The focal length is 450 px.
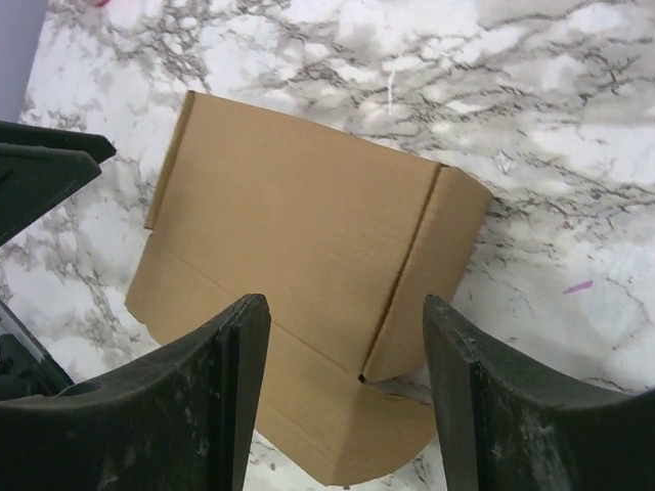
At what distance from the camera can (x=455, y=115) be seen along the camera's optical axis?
0.221 m

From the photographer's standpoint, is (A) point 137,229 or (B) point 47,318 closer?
(A) point 137,229

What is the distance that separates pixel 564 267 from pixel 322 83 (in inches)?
7.04

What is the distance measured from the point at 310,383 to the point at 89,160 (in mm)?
155

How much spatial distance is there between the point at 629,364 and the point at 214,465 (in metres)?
0.157

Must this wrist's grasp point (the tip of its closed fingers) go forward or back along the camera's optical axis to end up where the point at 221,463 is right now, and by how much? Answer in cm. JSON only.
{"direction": "back", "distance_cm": 4.9}

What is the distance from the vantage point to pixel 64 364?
43.7 centimetres

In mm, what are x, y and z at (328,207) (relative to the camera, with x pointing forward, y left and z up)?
(196, -1, 17)

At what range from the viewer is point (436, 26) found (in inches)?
9.17

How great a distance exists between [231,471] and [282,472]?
17.4cm

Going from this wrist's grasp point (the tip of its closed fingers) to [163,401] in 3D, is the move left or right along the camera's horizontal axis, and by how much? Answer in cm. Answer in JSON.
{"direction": "left", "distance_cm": 3.2}

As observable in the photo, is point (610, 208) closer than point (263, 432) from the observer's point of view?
Yes

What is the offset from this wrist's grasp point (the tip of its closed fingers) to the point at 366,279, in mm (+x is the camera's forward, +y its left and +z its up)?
(30, -10, 6)

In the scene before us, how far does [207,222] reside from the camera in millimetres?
246

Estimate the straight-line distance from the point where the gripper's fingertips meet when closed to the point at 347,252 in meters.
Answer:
0.041

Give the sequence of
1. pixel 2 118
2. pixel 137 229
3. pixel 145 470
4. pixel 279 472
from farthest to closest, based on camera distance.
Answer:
pixel 2 118, pixel 137 229, pixel 279 472, pixel 145 470

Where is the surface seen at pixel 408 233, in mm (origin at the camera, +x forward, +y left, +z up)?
(170, -32, 5)

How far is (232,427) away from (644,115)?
0.621 feet

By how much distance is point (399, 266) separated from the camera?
17.0 centimetres

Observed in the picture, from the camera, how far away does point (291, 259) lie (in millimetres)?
205

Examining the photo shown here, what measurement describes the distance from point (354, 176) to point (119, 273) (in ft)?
0.942

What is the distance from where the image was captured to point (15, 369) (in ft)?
1.556

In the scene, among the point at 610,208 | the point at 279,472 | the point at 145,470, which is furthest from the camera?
the point at 279,472

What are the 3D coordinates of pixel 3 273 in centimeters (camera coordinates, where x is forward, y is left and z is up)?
(55.4, 38.5, -3.4)

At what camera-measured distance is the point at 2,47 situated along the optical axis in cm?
59.0

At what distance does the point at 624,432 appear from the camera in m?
0.038

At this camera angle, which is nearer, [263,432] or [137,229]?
[263,432]
